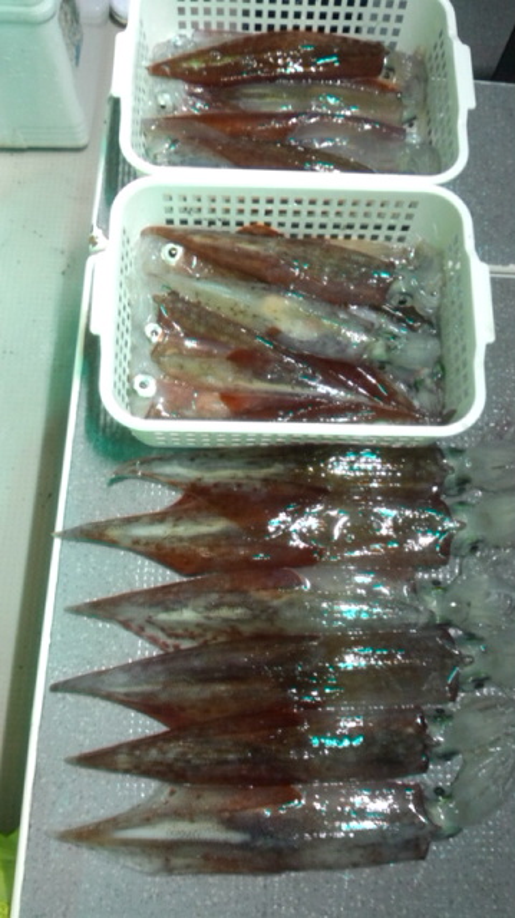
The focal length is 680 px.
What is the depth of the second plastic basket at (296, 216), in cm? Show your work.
Edge pixels: (89, 309), (492, 309)
Actual size ~ 33.9 cm
Size in pixels = 492 - 89 = 403 px
Distance = focal length * actual size / size in pixels = 680 * 33.9 / 403 = 57.2 cm
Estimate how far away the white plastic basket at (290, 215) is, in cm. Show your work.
Edge pixels: (91, 310), (493, 310)
Actual size ~ 33.7 cm
Size in pixels = 493 - 91 = 402 px
Distance = focal length * actual size / size in pixels = 680 * 33.7 / 402 = 57.0 cm
